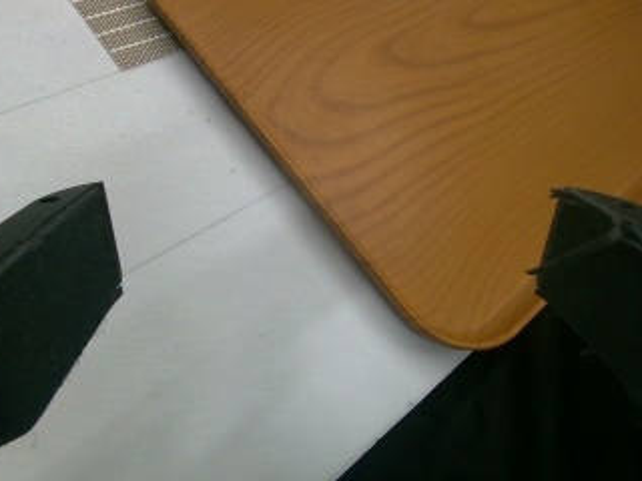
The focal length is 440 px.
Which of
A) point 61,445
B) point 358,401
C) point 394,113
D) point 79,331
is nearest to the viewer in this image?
point 79,331

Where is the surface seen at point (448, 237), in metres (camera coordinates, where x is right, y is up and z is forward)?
(0.059, 0.001, 0.205)

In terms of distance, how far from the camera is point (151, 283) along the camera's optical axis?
165 mm

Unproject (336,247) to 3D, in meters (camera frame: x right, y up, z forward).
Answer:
(0.006, -0.003, 0.192)

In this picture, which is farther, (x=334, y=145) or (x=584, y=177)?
(x=584, y=177)

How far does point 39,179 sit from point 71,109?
3.8cm

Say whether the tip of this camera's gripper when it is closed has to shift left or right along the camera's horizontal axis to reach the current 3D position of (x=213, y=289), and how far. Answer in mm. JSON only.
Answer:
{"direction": "left", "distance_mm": 42}

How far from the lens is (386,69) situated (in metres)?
0.24

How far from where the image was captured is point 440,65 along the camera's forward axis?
252mm

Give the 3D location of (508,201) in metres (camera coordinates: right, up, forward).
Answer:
(0.094, 0.020, 0.223)

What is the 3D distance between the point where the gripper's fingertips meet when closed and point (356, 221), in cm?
9.0

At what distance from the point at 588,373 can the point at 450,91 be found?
0.16 metres

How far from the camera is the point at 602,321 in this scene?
7.7cm

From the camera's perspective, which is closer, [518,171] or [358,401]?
[358,401]

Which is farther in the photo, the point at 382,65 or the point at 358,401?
the point at 382,65

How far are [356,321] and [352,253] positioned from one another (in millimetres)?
29

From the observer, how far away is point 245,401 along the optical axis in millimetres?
156

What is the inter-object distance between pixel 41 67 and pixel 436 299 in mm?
207

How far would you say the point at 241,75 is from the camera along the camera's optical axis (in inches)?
8.46

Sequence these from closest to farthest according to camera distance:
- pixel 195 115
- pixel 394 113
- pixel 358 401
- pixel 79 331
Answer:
pixel 79 331 < pixel 358 401 < pixel 195 115 < pixel 394 113

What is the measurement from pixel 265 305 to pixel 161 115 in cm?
10.2

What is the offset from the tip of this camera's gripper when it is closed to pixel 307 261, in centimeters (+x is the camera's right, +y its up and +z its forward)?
(-0.5, -1.4, 7.8)

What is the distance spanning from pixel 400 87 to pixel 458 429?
0.560 ft

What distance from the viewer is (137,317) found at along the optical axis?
15.9 cm

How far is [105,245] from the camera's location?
83 millimetres

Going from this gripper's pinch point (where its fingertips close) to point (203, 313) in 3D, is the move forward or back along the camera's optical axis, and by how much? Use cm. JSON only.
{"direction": "forward", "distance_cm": 5.8}

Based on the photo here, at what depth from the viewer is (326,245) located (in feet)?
0.63
